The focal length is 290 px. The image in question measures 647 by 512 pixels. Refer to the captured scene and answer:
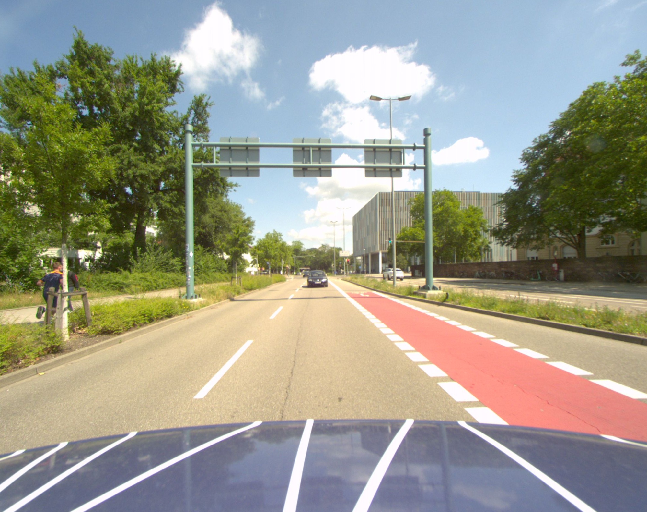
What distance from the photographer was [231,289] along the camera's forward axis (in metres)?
17.5

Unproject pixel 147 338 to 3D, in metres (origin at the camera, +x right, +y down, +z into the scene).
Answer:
(-4.67, 2.16, 7.44)

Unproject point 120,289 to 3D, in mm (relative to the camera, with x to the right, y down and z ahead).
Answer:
(-11989, 1970, 16637)

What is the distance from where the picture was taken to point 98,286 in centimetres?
1607

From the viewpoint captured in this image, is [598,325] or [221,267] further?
[221,267]

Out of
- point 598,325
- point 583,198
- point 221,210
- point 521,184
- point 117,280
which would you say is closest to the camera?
point 598,325

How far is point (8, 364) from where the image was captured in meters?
4.38

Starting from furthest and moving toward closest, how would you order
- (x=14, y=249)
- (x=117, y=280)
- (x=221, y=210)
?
(x=221, y=210) → (x=117, y=280) → (x=14, y=249)

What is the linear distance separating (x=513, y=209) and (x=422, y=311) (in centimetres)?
2620

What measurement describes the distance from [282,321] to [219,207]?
29779mm

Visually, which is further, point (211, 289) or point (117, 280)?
point (117, 280)

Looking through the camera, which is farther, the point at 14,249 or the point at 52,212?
the point at 14,249

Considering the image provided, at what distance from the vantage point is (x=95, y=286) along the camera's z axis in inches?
643

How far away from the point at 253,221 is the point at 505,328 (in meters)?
39.3

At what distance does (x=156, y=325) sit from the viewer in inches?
331

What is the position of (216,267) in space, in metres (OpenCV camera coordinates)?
(-12.69, 1.45, 34.13)

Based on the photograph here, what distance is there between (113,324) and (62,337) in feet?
3.45

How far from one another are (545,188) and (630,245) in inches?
979

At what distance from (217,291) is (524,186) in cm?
3237

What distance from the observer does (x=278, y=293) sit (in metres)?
20.3

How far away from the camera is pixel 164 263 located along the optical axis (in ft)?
73.3

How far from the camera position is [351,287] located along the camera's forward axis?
2383cm

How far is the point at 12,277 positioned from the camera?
1261cm
